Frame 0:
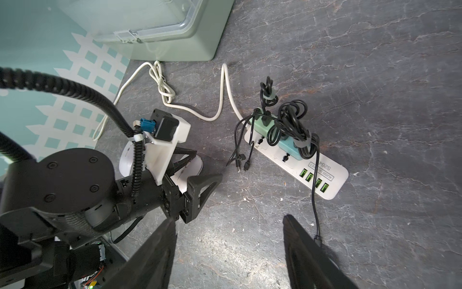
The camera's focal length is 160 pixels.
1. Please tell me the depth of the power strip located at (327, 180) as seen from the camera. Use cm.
22.7cm
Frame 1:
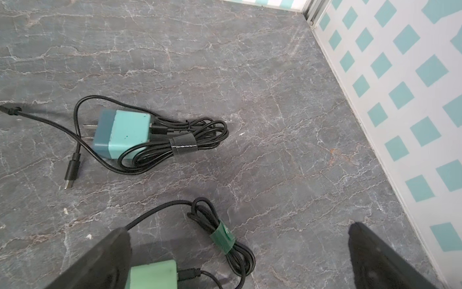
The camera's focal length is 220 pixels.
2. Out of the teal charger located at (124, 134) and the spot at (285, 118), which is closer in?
the teal charger located at (124, 134)
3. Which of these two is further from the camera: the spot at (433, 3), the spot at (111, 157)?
the spot at (433, 3)
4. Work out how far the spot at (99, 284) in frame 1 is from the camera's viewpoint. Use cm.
8.4cm
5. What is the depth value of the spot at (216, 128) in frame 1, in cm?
25.1cm
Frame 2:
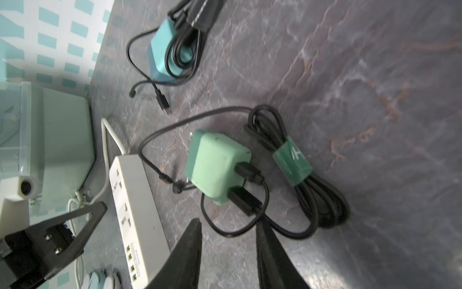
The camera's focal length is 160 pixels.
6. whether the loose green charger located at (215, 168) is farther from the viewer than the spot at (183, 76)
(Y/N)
N
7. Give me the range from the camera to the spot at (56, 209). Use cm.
65.5cm
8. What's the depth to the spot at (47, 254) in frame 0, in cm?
17.4cm
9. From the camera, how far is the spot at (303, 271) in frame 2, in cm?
10.4cm
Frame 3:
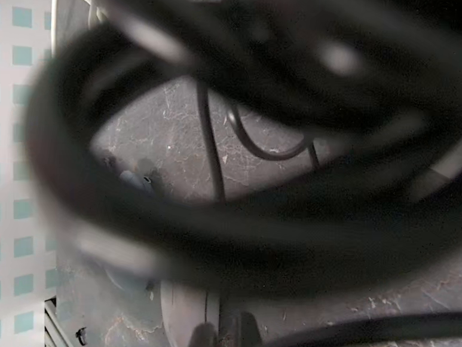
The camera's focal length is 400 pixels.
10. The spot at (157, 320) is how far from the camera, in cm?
37.2cm
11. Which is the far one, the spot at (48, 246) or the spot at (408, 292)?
the spot at (48, 246)
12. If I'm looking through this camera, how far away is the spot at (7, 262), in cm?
67.8cm
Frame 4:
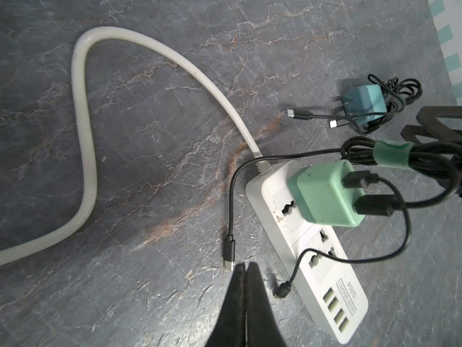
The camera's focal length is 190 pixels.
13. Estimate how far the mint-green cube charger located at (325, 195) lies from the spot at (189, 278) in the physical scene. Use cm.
11.9cm
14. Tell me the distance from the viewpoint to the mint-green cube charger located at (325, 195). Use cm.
12.9cm
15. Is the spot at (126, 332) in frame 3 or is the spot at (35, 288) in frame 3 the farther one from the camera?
the spot at (35, 288) in frame 3
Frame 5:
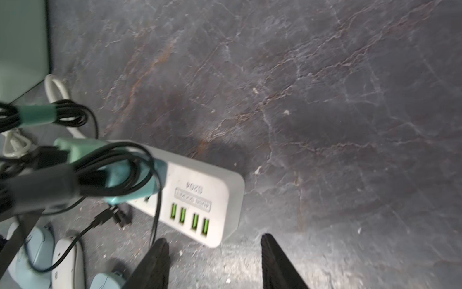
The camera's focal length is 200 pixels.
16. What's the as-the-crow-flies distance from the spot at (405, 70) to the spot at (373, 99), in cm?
2.1cm
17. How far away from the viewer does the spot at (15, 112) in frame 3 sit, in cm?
65.7cm
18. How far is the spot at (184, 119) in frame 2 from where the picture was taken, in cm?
18.5cm
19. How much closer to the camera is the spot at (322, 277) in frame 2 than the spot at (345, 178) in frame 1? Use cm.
19.3cm
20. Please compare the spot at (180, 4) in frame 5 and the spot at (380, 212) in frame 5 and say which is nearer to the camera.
the spot at (380, 212) in frame 5
